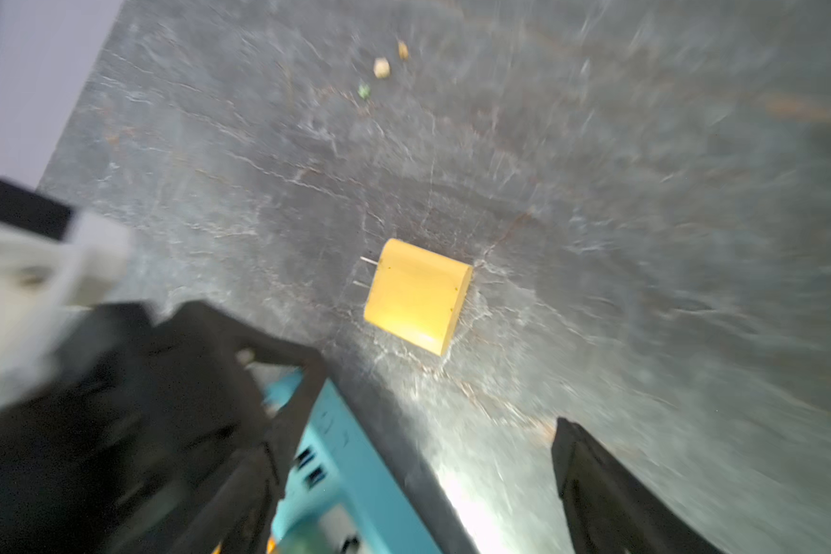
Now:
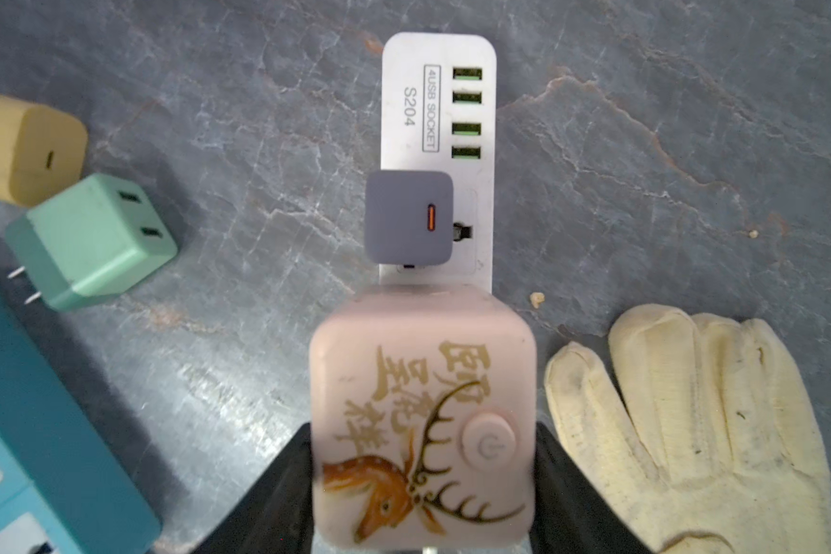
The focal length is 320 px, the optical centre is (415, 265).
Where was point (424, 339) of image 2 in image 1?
moved
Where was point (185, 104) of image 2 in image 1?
[559, 206]
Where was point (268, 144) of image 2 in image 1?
[661, 231]
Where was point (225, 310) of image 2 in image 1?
[631, 420]
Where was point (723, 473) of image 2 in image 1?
out of view
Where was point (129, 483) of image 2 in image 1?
out of view
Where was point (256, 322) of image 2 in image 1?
[673, 435]
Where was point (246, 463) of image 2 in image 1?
out of view
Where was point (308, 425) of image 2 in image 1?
moved
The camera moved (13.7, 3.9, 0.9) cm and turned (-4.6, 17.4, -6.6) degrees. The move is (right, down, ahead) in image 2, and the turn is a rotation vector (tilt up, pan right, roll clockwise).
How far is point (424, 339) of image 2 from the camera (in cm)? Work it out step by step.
Match in image 1: it moved, so can't triangulate
Estimated depth ≈ 7.5 cm
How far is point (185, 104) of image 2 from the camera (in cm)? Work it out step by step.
Match in image 1: (559, 206)
Lens distortion: small, but non-square pixels can throw off triangulation
Estimated depth ≈ 15.6 cm
